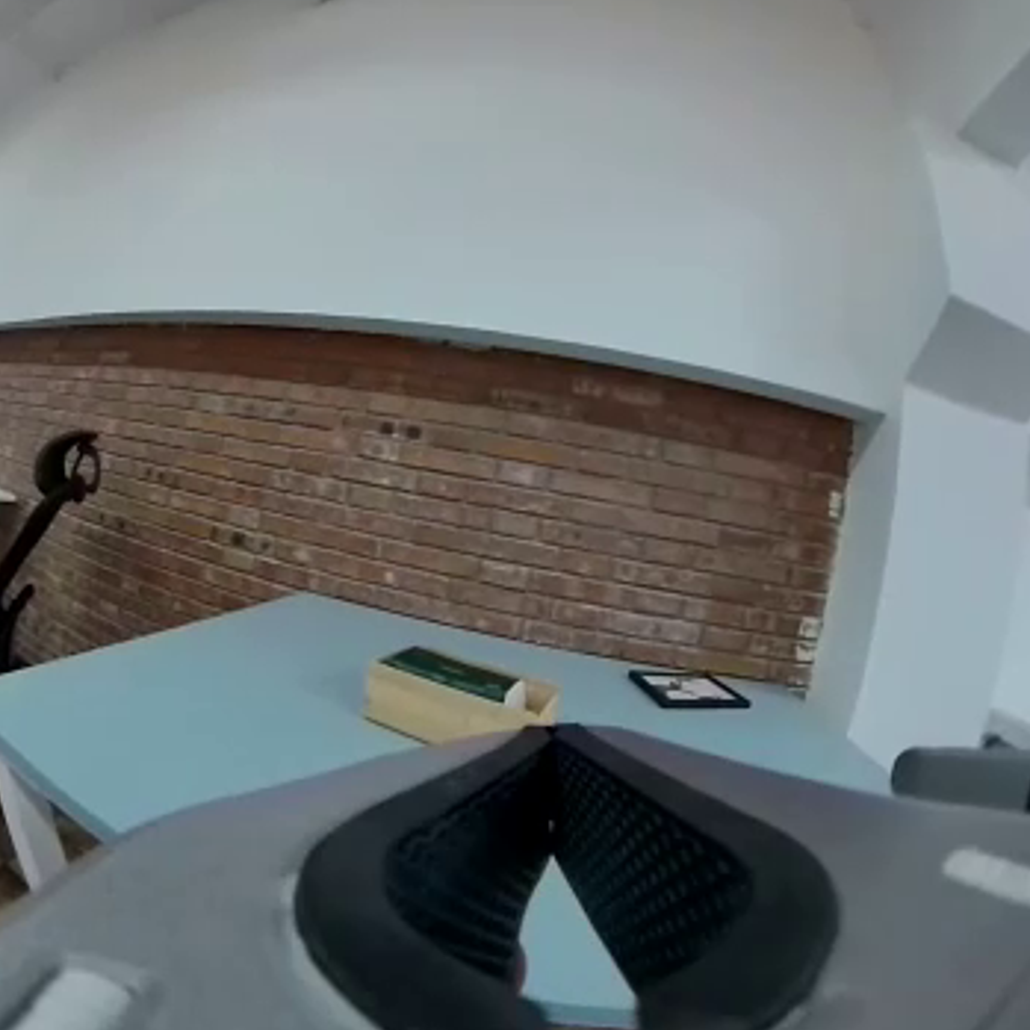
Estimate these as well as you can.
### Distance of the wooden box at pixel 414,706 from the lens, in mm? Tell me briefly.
The wooden box at pixel 414,706 appears at a camera distance of 512 millimeters.

